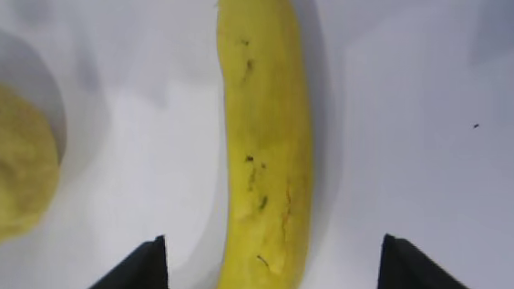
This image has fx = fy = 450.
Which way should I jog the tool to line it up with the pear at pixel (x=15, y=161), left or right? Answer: Left.
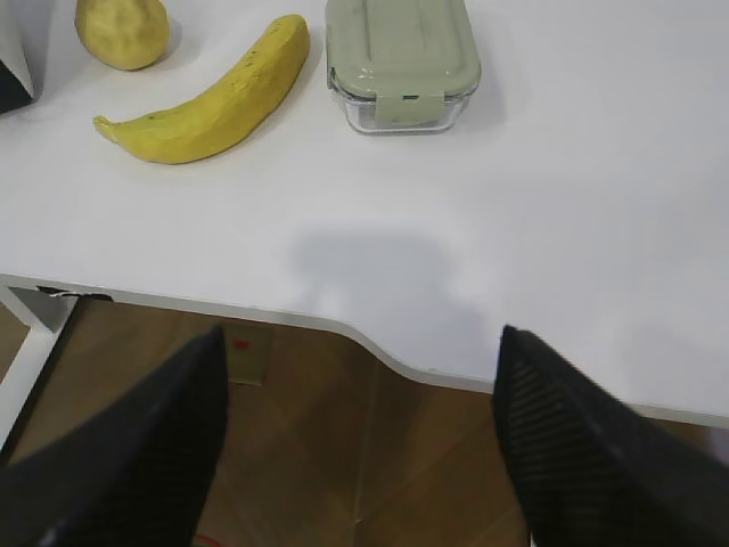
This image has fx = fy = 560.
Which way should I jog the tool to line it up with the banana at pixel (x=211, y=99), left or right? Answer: Left.
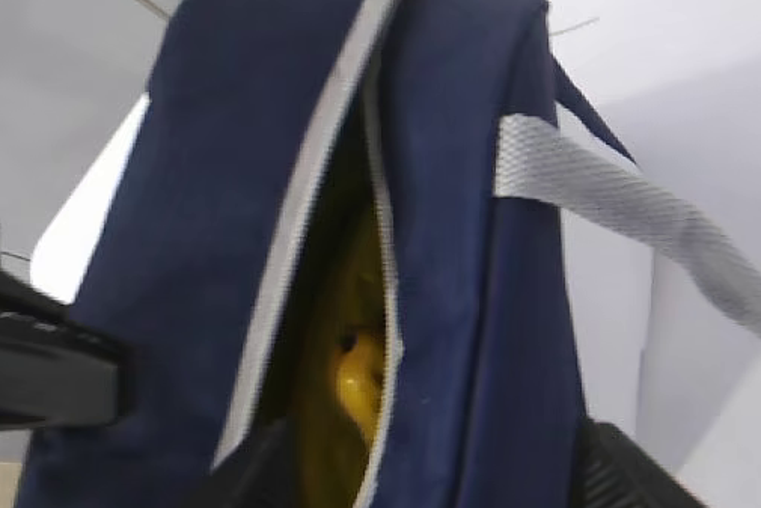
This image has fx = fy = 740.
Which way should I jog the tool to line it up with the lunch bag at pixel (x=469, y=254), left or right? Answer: Right.
